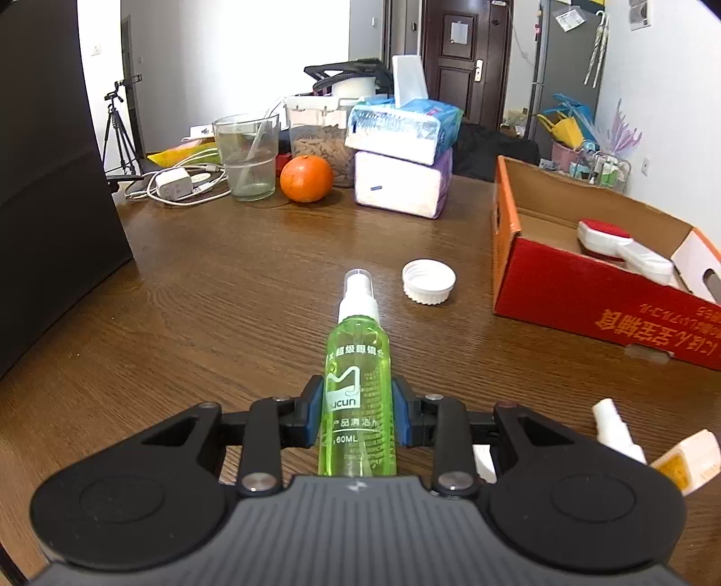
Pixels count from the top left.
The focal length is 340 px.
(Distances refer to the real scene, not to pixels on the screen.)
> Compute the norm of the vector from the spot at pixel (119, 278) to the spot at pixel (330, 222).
It's about 23.5 centimetres.
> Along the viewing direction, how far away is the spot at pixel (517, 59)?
Roughly 307.8 centimetres from the viewpoint.
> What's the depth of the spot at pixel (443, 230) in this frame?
It's about 35.1 centimetres away.
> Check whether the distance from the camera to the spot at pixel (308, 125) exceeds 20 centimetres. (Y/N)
Y.
